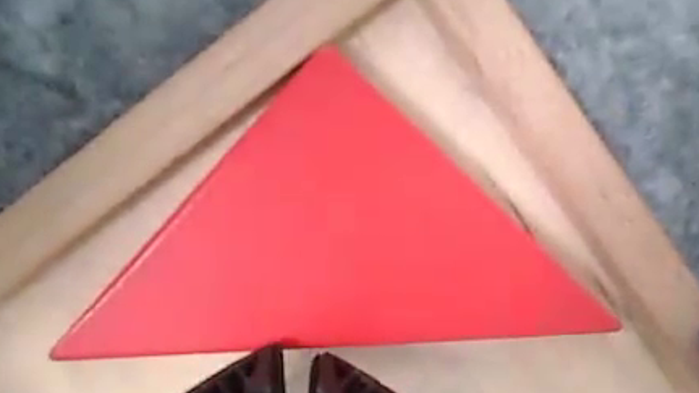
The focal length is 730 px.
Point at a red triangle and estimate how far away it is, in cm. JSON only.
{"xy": [329, 233], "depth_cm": 12.4}
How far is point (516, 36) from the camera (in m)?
0.118
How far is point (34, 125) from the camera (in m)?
0.125
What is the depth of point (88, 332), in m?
0.126
